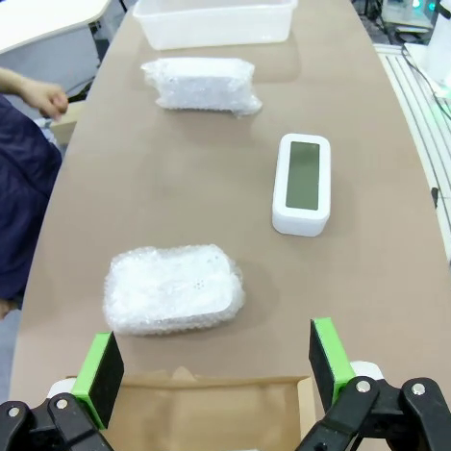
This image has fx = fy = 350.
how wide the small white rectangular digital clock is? Close to 7.0 cm.
